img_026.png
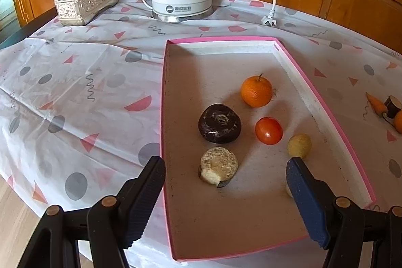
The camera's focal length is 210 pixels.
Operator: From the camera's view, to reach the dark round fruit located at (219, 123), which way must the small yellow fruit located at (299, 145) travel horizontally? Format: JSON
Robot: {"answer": "left"}
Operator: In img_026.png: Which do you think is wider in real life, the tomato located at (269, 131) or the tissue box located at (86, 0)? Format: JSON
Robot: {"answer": "tissue box"}
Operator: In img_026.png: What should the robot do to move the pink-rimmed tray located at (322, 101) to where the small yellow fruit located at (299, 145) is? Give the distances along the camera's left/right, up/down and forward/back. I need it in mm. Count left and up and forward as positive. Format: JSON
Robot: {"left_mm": 45, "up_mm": -45, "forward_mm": -39}
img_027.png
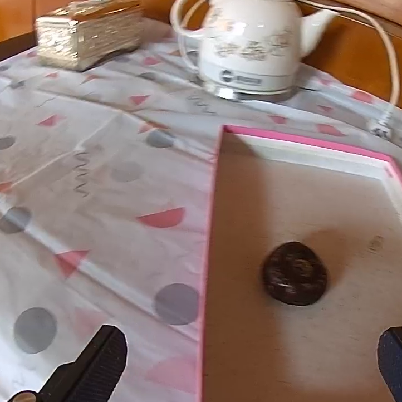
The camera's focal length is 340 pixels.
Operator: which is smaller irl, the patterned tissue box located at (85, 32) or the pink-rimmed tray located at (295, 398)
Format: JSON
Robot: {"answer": "patterned tissue box"}
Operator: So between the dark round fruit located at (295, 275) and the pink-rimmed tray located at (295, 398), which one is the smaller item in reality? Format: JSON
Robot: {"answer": "dark round fruit"}
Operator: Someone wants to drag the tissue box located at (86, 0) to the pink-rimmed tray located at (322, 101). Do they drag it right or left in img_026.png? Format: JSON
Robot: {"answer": "right"}
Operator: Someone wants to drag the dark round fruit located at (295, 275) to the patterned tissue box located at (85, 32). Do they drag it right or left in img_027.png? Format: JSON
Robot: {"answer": "left"}
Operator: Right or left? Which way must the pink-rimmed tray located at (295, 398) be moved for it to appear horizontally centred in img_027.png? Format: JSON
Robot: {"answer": "left"}
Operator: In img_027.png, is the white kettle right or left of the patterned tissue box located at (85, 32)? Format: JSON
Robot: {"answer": "right"}
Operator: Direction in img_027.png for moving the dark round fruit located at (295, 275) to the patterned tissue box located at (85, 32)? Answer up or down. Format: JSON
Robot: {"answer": "up"}
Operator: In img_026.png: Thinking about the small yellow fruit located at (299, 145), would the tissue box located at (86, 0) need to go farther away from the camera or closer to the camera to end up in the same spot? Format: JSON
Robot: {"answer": "closer"}
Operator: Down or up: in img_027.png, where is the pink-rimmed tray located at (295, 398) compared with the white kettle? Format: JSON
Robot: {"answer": "down"}
